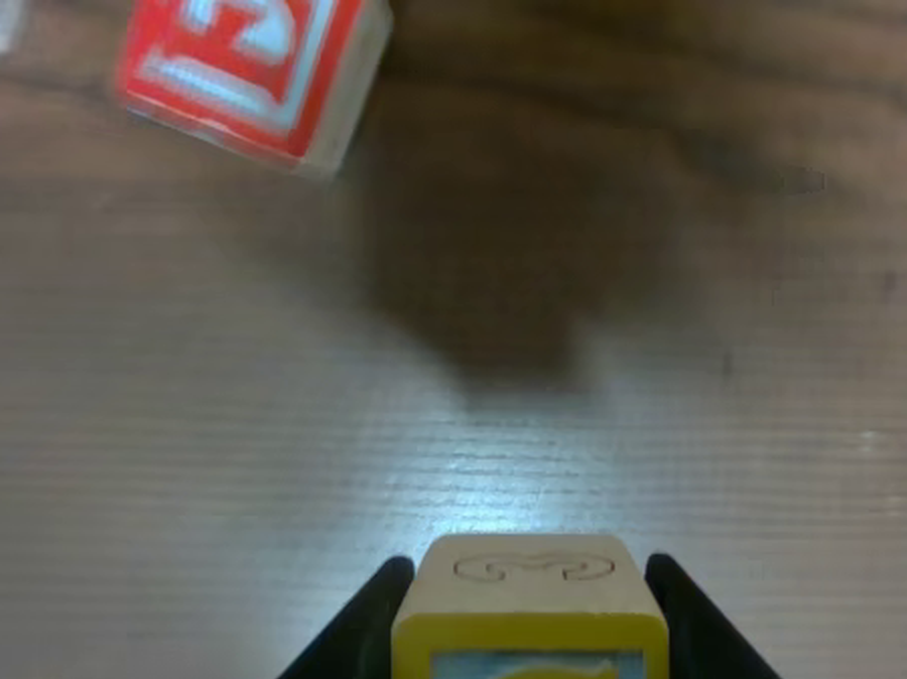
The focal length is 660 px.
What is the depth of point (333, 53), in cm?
9.3
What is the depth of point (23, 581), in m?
0.141
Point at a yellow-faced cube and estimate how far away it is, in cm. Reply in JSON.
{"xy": [529, 627], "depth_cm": 6.8}
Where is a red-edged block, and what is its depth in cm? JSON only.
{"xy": [246, 71], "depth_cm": 9.3}
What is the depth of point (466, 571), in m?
0.082
